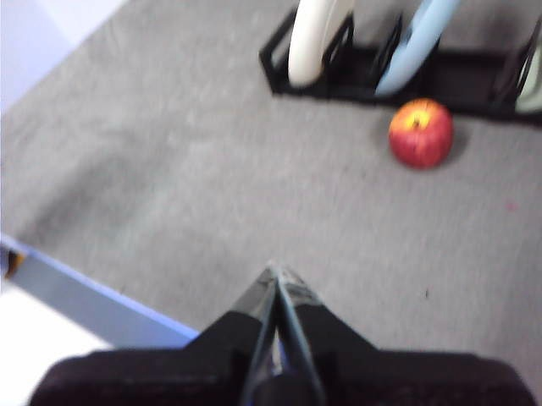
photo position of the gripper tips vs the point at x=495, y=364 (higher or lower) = Higher.
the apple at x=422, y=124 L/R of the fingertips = Right.
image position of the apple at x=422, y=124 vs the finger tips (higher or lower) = Higher.
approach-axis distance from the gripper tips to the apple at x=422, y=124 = 11.8 inches.
